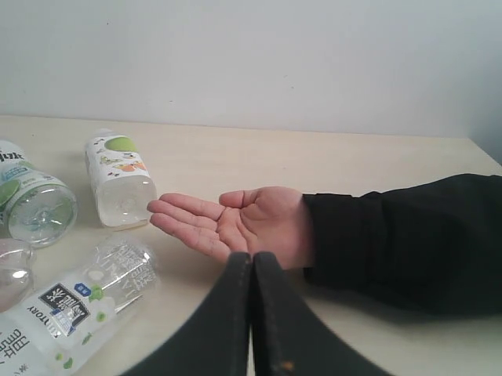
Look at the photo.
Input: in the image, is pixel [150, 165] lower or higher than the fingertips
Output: higher
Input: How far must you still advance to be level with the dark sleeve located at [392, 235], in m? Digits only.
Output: 0.173
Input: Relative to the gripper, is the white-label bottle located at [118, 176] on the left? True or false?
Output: true
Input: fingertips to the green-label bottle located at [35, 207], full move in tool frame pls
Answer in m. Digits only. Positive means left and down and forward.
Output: 0.205, 0.092, 0.246
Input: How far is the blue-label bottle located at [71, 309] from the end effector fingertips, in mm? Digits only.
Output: 201
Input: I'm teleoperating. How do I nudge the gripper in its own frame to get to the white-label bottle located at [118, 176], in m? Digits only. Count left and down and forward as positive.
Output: 0.136, 0.075, 0.285
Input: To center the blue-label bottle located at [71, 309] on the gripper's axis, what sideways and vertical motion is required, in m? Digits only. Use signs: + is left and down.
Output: 0.120, 0.109
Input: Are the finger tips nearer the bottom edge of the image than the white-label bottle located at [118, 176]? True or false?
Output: true
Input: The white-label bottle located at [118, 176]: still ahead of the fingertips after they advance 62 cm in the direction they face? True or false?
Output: false
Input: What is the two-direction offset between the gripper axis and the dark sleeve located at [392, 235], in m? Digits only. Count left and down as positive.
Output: -0.117, 0.084
